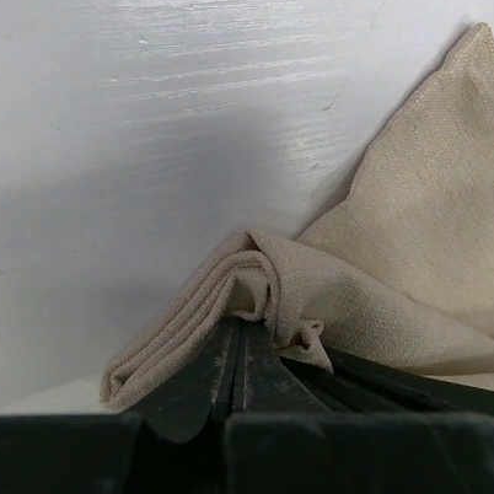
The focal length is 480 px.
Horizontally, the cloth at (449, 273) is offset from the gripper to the right.
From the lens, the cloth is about nineteen centimetres away.
